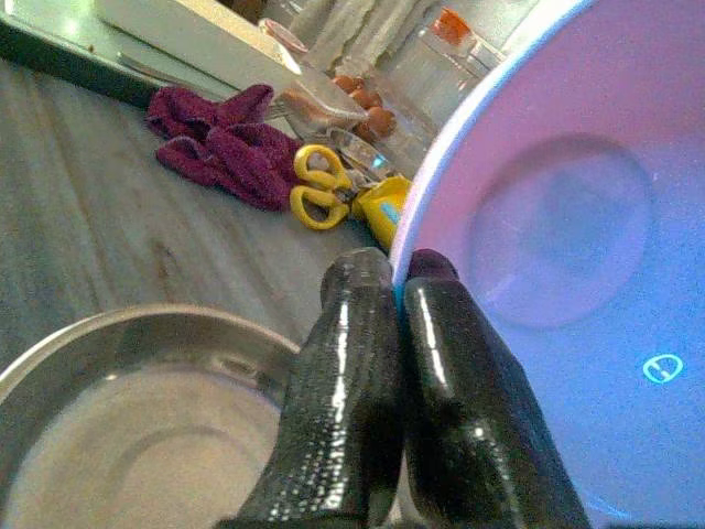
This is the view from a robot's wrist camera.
**Question:** what is distance of the steel plate at [132, 441] to the camera
**Answer:** From the viewpoint of this photo, the steel plate at [132, 441] is 0.163 m away.

**Question:** what is distance of the spot at pixel [392, 308] to the camera
**Answer:** From the viewpoint of this photo, the spot at pixel [392, 308] is 0.073 m away.

**Question:** what is distance of the spot at pixel [171, 225] to the camera
**Answer:** From the viewpoint of this photo, the spot at pixel [171, 225] is 0.286 m away.

**Question:** what is distance of the spot at pixel [216, 249] to the camera
**Answer:** From the viewpoint of this photo, the spot at pixel [216, 249] is 0.295 m away.

**Question:** what is distance of the spot at pixel [498, 344] to the camera
**Answer:** From the viewpoint of this photo, the spot at pixel [498, 344] is 0.067 m away.

**Question:** what is distance of the spot at pixel [44, 377] to the camera
**Answer:** From the viewpoint of this photo, the spot at pixel [44, 377] is 0.142 m away.

**Question:** What's the difference between how far the spot at pixel [29, 170] is and how far the spot at pixel [603, 189] is from the camera?
**Answer:** The offset in depth of the spot at pixel [29, 170] relative to the spot at pixel [603, 189] is 0.117 m.

**Question:** What's the as-the-crow-flies distance from the spot at pixel [498, 344] to the steel plate at [132, 441]?
**Answer:** The real-world distance between the spot at pixel [498, 344] and the steel plate at [132, 441] is approximately 0.153 m.

